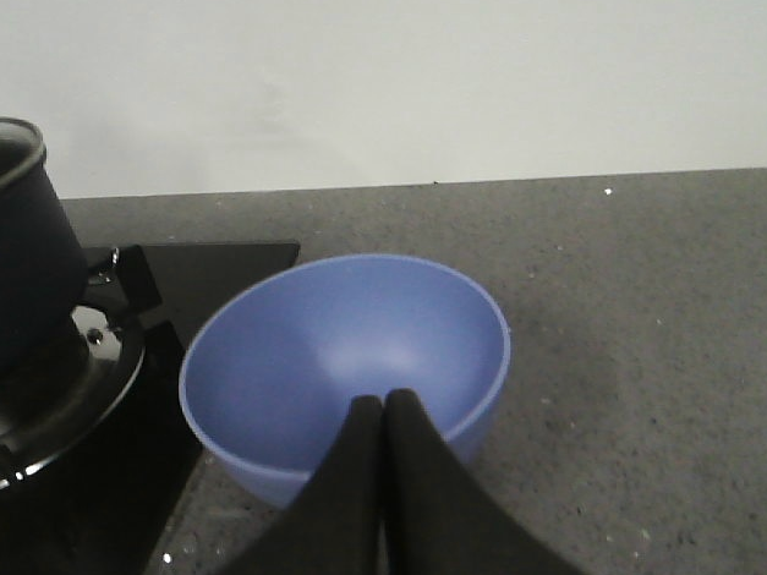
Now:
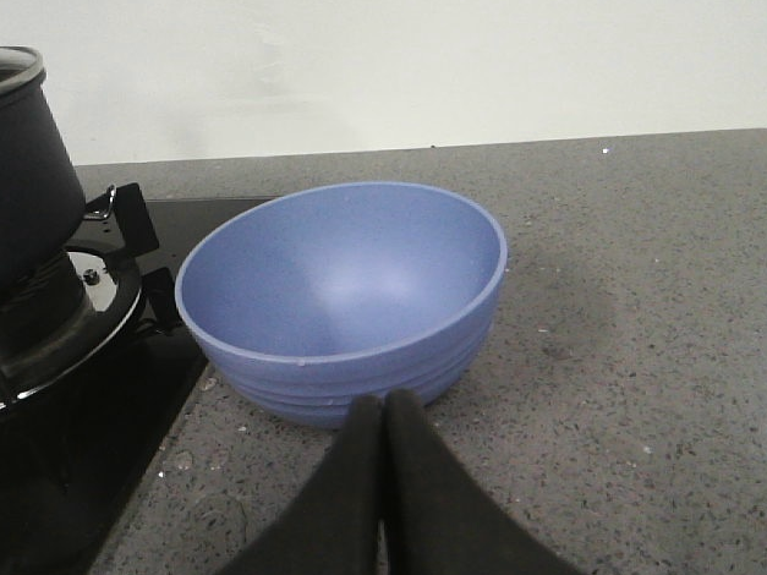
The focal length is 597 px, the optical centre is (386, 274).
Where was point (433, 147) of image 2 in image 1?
[436, 183]
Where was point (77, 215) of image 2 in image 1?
[81, 284]
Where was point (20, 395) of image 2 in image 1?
[27, 470]
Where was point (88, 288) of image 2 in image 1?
[92, 347]
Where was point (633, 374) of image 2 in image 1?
[634, 453]
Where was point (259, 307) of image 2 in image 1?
[263, 378]
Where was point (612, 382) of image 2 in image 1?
[614, 461]
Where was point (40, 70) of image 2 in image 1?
[42, 151]
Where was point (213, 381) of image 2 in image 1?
hidden
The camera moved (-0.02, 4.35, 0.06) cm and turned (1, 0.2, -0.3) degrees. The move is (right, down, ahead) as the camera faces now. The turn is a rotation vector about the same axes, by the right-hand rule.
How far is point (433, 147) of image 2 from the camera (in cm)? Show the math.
Match in image 1: (436, 183)
Lens distortion: small
With the camera's turn undone = (436, 183) rotated by (-1, -0.2, 0.3) degrees = (434, 194)
Disparity in y = 194 - 147 = 47 px
Pixels from centre = 194 - 274 = -80 px
Depth = (focal length * move down - pixels from centre * move ahead) / disparity = (597 * 4.35 - (-80) * 0.06) / 47 = (2596.95 - (-4.8)) / 47 = 2601.75 / 47 = 55.4 cm
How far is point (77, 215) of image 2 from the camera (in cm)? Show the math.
Match in image 1: (81, 284)
Lens distortion: small
With the camera's turn undone = (81, 284) rotated by (-1, -0.2, 0.3) degrees = (78, 293)
Disparity in y = 293 - 215 = 78 px
Pixels from centre = 293 - 274 = 19 px
Depth = (focal length * move down - pixels from centre * move ahead) / disparity = (597 * 4.35 - 19 * 0.06) / 78 = (2596.95 - 1.14) / 78 = 2595.81 / 78 = 33.3 cm
